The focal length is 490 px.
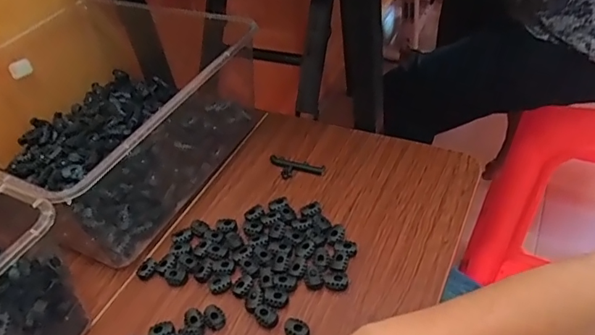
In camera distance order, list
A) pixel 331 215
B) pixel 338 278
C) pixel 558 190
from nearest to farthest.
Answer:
pixel 338 278, pixel 331 215, pixel 558 190

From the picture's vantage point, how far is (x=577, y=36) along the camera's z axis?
563 millimetres

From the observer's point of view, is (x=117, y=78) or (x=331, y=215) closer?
(x=331, y=215)

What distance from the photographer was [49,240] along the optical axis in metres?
0.504

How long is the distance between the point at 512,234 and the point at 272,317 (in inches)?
22.93

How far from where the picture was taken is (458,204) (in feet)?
1.657

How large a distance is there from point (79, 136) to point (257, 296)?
0.292 m

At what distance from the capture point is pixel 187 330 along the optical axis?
428mm

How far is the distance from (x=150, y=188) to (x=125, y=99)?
17.2 cm

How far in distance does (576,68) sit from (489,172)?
470 mm

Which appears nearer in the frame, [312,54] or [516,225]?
[312,54]

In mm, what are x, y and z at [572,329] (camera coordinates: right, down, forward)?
(187, 110, 331)

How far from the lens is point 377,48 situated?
1.743 ft

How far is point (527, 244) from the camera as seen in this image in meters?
1.009

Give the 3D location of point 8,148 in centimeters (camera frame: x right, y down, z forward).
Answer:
(-37.6, -2.5, 63.6)

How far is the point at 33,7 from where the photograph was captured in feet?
2.011

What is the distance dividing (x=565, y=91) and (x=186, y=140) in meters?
0.502

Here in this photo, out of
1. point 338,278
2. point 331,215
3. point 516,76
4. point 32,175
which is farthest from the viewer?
point 516,76

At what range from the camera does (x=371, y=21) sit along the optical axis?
50.9cm

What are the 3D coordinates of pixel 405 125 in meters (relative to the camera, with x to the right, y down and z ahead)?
(0.195, -0.075, 0.881)

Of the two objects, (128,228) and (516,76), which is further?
(516,76)

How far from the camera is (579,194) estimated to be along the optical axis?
1.130 metres

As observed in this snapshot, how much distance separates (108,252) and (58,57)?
1.024 ft
